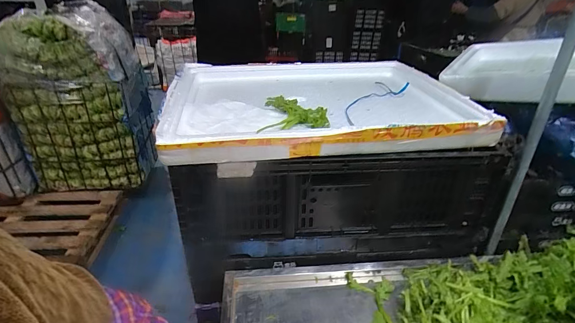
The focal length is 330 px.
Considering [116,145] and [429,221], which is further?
[116,145]

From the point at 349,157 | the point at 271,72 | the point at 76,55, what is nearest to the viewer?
the point at 349,157

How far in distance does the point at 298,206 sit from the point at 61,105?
76.85 inches

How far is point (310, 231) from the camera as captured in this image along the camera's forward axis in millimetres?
645

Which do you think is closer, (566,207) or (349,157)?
(349,157)

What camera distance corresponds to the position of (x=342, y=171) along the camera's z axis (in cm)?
58.0

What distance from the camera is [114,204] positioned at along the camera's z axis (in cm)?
194.3

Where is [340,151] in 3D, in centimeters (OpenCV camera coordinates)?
(9.0, -1.7, 56.1)

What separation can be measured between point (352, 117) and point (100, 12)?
2.216 meters

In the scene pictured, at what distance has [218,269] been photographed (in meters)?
0.663

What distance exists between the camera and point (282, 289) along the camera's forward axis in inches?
25.67

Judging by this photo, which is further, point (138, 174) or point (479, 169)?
point (138, 174)

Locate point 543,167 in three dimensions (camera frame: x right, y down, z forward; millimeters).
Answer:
(518, 12, 669)

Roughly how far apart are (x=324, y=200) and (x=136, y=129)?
188.3 centimetres

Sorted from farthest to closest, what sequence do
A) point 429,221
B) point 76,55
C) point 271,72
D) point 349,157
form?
point 76,55
point 271,72
point 429,221
point 349,157

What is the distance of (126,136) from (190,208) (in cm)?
165.8

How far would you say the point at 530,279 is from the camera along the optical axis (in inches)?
21.71

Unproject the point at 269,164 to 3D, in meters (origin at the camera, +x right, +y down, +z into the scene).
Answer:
(-0.031, 0.004, 0.562)

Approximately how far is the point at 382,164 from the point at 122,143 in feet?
6.110

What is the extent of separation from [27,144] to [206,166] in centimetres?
205.0

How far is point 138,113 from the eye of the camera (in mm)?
2178

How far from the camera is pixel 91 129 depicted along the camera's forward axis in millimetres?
1978

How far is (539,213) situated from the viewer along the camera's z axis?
0.705m
